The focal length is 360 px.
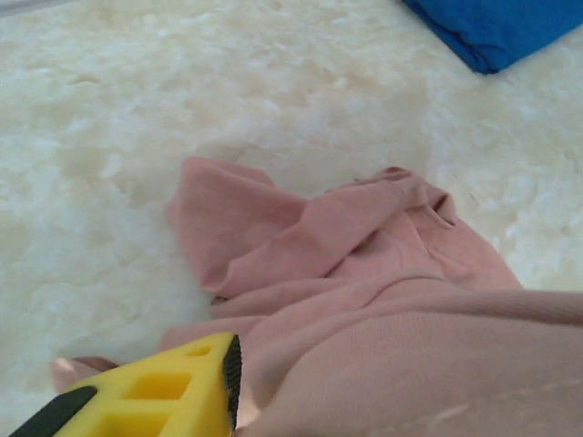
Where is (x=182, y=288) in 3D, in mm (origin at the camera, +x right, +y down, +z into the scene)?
(-80, 52, 277)

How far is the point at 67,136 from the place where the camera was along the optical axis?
0.32m

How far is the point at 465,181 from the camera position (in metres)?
0.34

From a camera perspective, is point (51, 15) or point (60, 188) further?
point (51, 15)

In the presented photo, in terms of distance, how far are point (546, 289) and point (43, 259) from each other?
41.3 centimetres

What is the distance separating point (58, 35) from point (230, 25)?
0.582 feet

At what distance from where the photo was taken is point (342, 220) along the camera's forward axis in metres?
0.26

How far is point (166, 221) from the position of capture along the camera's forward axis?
297mm

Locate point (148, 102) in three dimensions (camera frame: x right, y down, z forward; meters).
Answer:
(-0.131, -0.115, 0.343)

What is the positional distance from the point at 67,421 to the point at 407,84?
1.327 feet

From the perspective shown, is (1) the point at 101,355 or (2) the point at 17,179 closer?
(1) the point at 101,355

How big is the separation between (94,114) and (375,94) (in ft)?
0.91

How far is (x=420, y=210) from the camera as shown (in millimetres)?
287

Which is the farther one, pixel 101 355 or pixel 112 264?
pixel 112 264

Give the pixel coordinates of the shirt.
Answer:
[383, 300]

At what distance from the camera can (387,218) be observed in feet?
0.85

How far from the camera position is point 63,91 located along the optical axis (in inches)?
13.40

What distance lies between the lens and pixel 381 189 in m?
0.26
